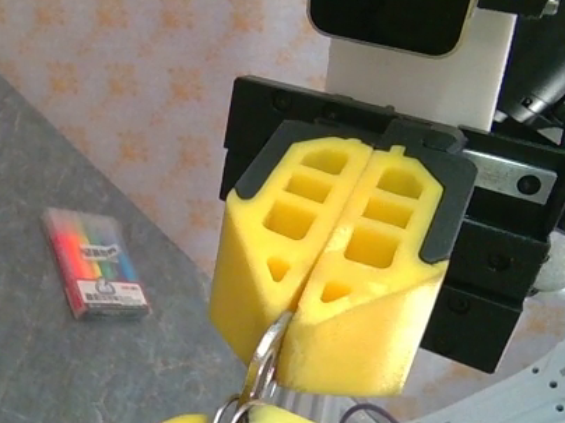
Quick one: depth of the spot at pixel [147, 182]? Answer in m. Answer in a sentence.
The estimated depth of the spot at pixel [147, 182] from the camera is 0.81 m.
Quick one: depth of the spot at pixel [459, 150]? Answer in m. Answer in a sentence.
The estimated depth of the spot at pixel [459, 150] from the camera is 0.15 m.
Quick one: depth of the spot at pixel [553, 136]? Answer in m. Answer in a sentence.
The estimated depth of the spot at pixel [553, 136] from the camera is 0.24 m.
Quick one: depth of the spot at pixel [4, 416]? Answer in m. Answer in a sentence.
The estimated depth of the spot at pixel [4, 416] from the camera is 0.41 m.
